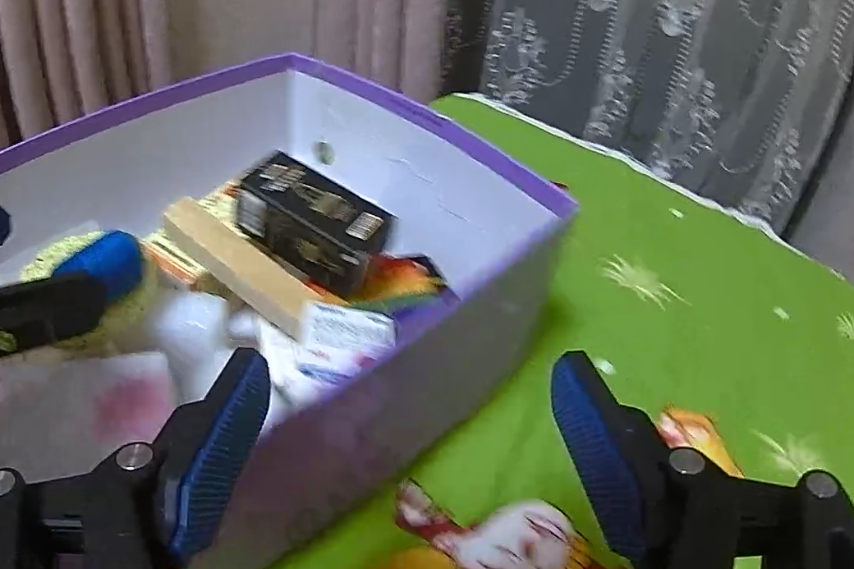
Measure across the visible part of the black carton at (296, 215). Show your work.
Actual size ~ 8.2 cm
Edge pixels: (240, 183), (372, 260)
Size in the image = sqrt((372 - 240)**2 + (260 - 183)**2) = 153 px
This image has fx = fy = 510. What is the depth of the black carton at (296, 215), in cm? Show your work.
Depth = focal length * actual size / size in the image = 510 * 8.2 / 153 = 27.3 cm
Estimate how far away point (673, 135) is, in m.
0.823
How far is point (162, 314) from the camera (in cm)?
23.4
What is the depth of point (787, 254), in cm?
38.8
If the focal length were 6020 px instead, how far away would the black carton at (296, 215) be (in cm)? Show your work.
Depth = focal length * actual size / size in the image = 6020 * 8.2 / 153 = 322.6 cm
